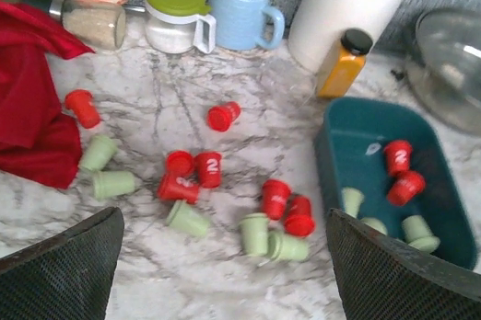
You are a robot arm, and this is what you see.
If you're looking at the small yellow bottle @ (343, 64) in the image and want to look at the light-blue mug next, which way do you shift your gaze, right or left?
left
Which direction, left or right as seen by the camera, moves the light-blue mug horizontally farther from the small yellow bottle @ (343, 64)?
left
